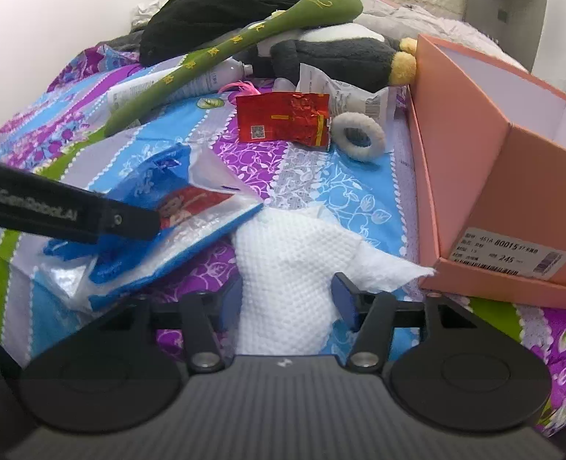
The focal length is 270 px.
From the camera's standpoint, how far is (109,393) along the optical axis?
0.131ft

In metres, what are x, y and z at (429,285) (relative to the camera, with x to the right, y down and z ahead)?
(0.095, 0.037, 0.156)

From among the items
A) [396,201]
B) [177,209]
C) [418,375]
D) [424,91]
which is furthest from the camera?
[424,91]

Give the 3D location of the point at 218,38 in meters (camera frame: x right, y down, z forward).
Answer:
(-0.158, -0.458, 0.524)

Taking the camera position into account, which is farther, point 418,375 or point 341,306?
point 341,306

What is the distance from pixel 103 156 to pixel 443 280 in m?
0.36

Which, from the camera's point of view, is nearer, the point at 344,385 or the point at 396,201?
the point at 344,385

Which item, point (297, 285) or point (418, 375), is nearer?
point (418, 375)

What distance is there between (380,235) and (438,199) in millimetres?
48

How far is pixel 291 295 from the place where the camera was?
0.14 m

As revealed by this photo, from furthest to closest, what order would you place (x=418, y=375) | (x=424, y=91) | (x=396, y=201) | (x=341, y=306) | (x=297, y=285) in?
(x=424, y=91) > (x=396, y=201) > (x=297, y=285) > (x=341, y=306) > (x=418, y=375)

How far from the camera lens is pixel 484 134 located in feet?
0.32

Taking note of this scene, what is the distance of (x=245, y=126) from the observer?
0.901 feet

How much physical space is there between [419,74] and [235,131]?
0.773ft

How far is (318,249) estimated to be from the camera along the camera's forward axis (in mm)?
150

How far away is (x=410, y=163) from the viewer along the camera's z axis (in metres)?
0.25

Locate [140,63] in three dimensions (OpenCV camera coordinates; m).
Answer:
(-0.371, -0.422, 0.530)

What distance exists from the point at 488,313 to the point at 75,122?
1.850ft

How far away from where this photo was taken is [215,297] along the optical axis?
98mm

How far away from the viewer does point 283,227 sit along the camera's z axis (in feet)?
0.53

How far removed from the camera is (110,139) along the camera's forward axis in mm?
292

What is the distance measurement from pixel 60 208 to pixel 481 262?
0.683 feet

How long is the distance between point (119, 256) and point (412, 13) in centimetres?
124.6
